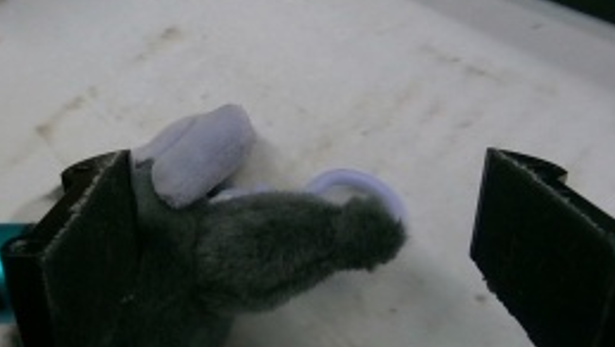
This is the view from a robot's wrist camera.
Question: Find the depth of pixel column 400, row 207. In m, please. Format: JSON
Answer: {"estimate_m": 0.150}

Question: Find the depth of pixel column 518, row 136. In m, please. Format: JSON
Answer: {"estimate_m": 0.158}

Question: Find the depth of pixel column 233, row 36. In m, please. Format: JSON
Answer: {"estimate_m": 0.218}

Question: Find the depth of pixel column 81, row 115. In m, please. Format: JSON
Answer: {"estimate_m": 0.208}

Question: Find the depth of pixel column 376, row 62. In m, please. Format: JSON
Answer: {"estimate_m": 0.190}

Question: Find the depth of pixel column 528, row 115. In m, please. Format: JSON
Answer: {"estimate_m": 0.162}

